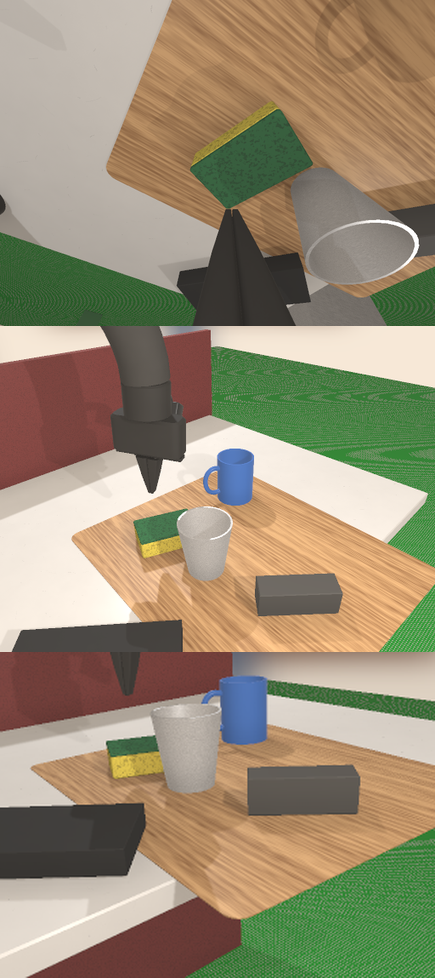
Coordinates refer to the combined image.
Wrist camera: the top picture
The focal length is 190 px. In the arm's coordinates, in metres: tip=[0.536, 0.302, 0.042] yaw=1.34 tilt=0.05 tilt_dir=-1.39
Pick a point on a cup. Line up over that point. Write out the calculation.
Cup: pixel (350, 245)
Where the gripper would land: (230, 166)
Offset right in the picture ≈ 0.133 m
Offset up in the picture ≈ -0.081 m
Picture right, in the arm's axes = (cos(yaw), sin(yaw)) = (cos(1.34), sin(1.34)) = (0.229, 0.973)
Picture up, in the arm's axes = (-sin(yaw), cos(yaw)) = (-0.973, 0.229)
Move = offset right * picture right + offset up * picture up = 0.133 * (0.229, 0.973) + (-0.081) * (-0.973, 0.229) = (0.109, 0.111) m
Target = tip + move = (0.536, 0.302) + (0.109, 0.111) = (0.645, 0.413) m
Length of the move = sqrt(0.109^2 + 0.111^2) = 0.156 m
Lined up before moving (within 0.02 m)? 0.156 >= 0.02, so no
